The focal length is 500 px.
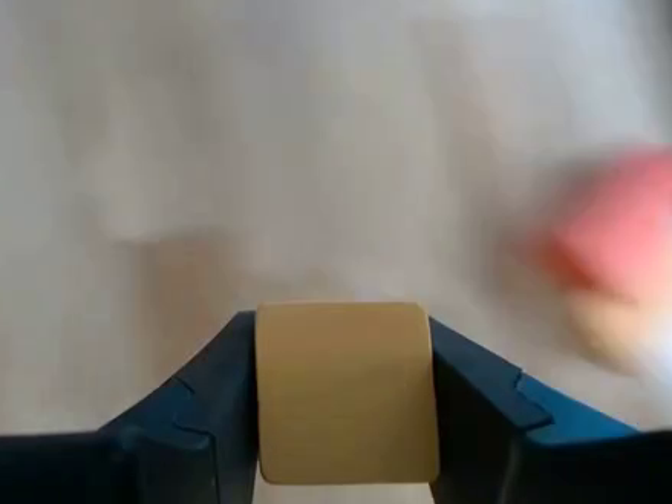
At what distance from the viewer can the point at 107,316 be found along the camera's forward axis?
0.159m

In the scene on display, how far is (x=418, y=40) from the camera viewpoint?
209 millimetres

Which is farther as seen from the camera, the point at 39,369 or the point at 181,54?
the point at 181,54

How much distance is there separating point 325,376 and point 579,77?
213mm

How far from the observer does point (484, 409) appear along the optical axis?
6.9 cm

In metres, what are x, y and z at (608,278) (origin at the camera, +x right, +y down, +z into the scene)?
(0.101, 0.010, 0.194)

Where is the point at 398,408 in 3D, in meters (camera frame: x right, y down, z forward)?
(0.010, 0.025, 0.082)

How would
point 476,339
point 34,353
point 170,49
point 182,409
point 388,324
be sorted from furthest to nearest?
point 476,339, point 170,49, point 34,353, point 388,324, point 182,409

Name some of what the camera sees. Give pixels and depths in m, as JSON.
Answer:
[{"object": "small yellow block", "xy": [345, 392], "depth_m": 0.082}]

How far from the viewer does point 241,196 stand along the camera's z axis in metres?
0.178

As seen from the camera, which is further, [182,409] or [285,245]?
[285,245]

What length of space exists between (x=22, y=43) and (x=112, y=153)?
4.8 cm

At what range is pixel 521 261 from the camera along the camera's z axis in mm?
214

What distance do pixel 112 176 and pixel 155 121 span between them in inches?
0.98

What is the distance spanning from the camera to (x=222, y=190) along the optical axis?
0.176 meters

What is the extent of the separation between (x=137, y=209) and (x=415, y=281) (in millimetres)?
107

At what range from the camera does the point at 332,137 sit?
19.2cm

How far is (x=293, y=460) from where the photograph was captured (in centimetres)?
8.0
